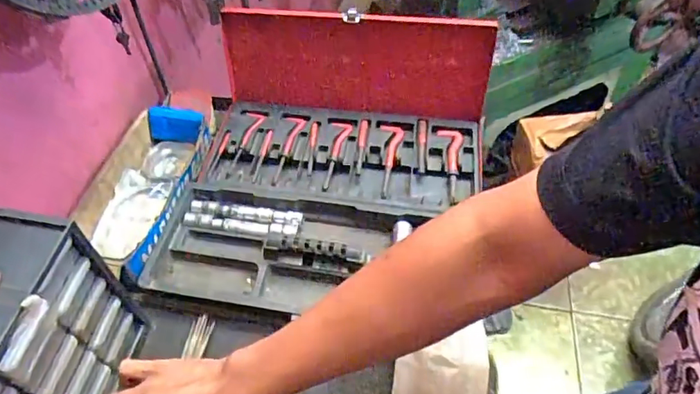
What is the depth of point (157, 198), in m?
0.654
